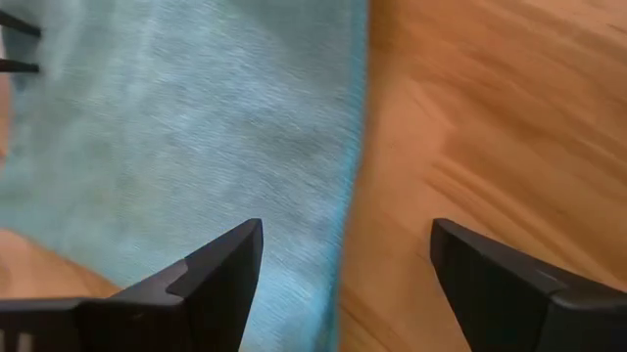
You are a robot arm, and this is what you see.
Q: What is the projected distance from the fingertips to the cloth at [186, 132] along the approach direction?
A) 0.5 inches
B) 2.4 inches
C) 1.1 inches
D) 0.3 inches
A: B) 2.4 inches
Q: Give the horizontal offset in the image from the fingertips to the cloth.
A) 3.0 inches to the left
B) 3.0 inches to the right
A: A) 3.0 inches to the left
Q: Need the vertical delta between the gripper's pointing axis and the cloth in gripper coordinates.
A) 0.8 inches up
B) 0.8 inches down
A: A) 0.8 inches up
